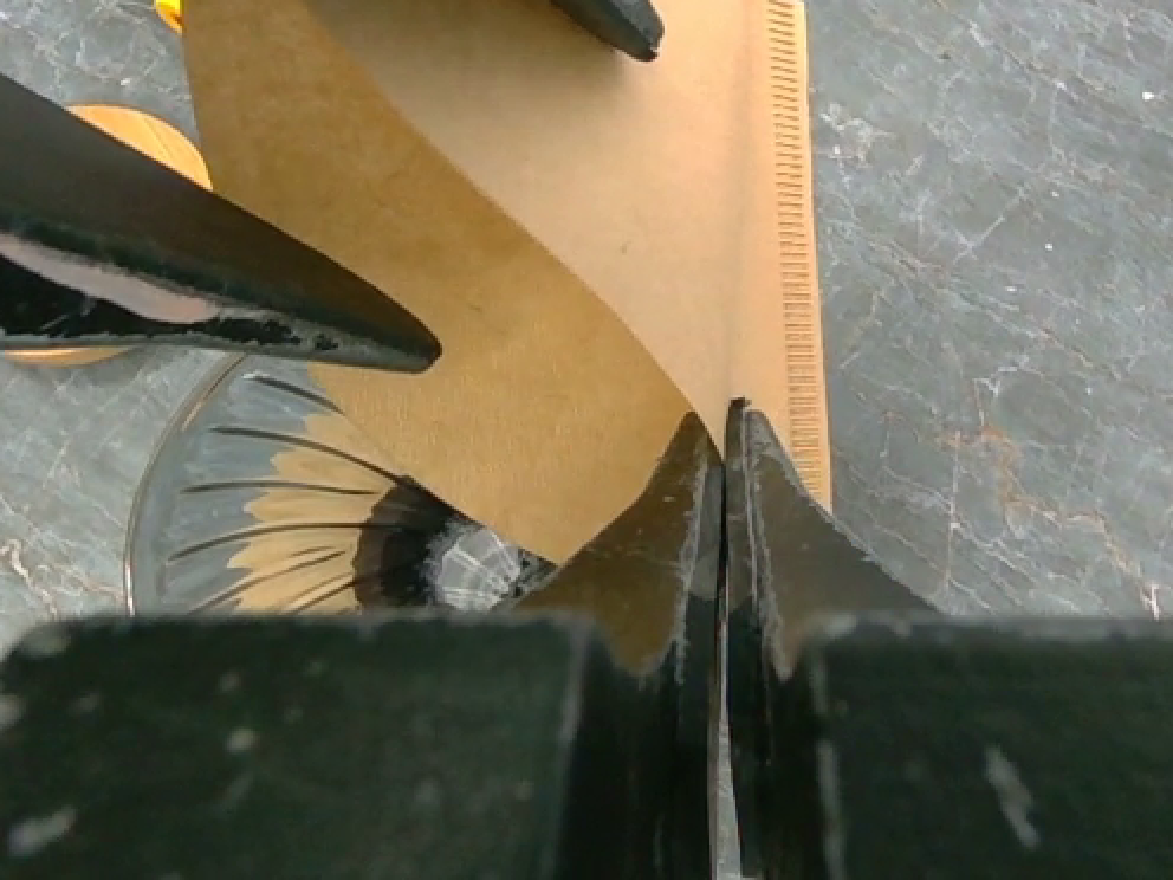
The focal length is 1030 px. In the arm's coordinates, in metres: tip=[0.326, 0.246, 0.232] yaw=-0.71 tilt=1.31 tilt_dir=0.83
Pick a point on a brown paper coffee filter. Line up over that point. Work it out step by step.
Brown paper coffee filter: pixel (556, 188)
Where the gripper would land: (659, 626)
Offset right in the image ≈ -0.025 m
Offset up in the image ≈ 0.022 m
Image right, in the arm's axes = (cos(yaw), sin(yaw)) = (cos(-0.71), sin(-0.71)) = (0.758, -0.652)
Image up, in the arm's axes = (-sin(yaw), cos(yaw)) = (0.652, 0.758)
Move = offset right × image right + offset up × image up = -0.025 × (0.758, -0.652) + 0.022 × (0.652, 0.758) = (-0.005, 0.033) m
Target = tip + move = (0.326, 0.246) + (-0.005, 0.033) = (0.321, 0.279) m
Distance to move = √((-0.005)² + 0.033²) = 0.033 m
Lined up before moving (within 0.02 m)? 0.033 ≥ 0.02, so no
